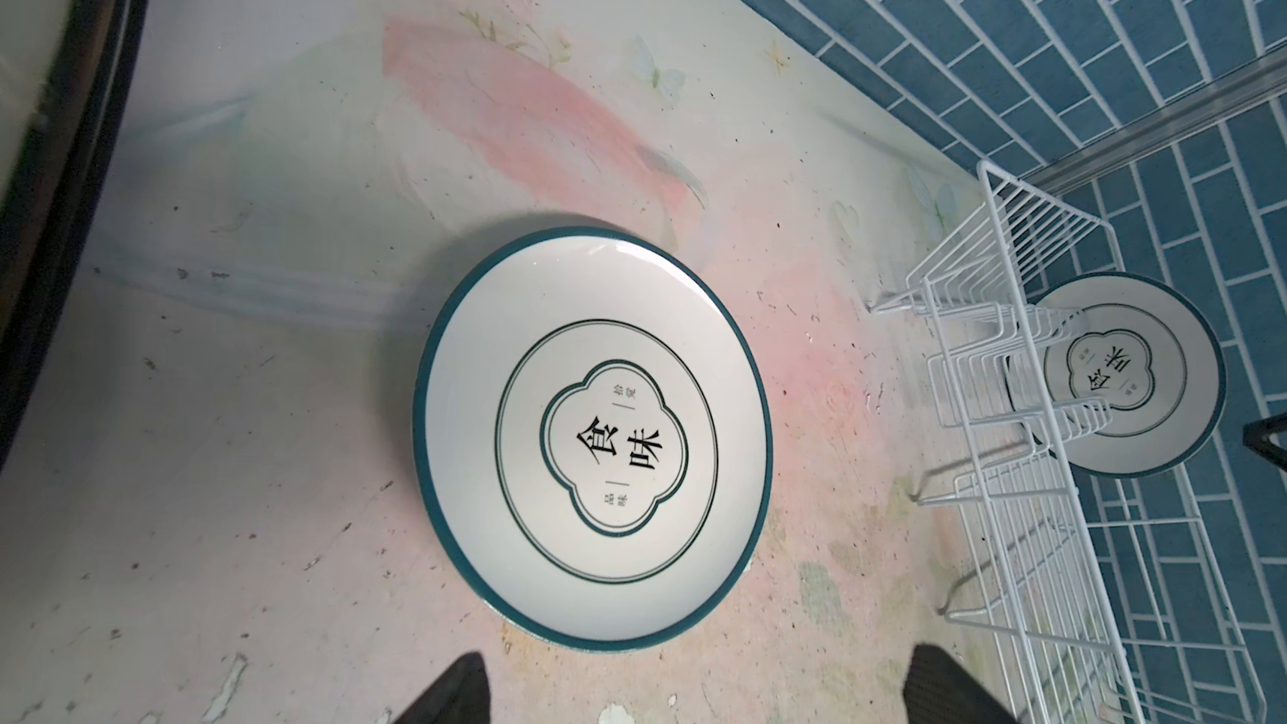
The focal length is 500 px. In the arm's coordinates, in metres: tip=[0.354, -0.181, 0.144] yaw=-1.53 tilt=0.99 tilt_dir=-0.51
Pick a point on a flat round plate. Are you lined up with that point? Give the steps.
Flat round plate: pixel (594, 432)
Where the gripper would land if lowered straight down: (473, 619)
Offset right in the image ≈ 0.045 m
Offset up in the image ≈ 0.074 m
Image right, in the arm's axes = (cos(yaw), sin(yaw)) = (cos(-1.53), sin(-1.53)) = (0.041, -0.999)
Image up, in the arm's axes = (-sin(yaw), cos(yaw)) = (0.999, 0.041)
Move = offset right × image right + offset up × image up = 0.045 × (0.041, -0.999) + 0.074 × (0.999, 0.041) = (0.076, -0.042) m
Goal = tip + move = (0.354, -0.181) + (0.076, -0.042) = (0.430, -0.223) m
Distance to move = √(0.076² + (-0.042)²) = 0.087 m
Lined up (within 0.02 m)? 0.087 ≥ 0.02, so no
